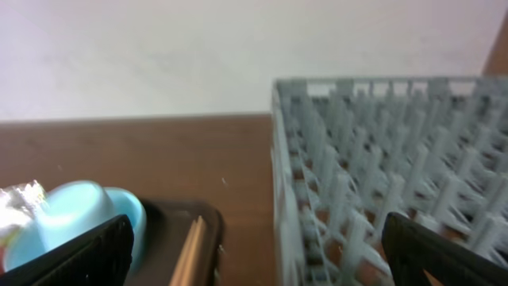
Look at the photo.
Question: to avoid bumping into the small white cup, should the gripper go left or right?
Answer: right

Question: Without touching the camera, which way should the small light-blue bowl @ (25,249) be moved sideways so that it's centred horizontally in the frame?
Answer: right

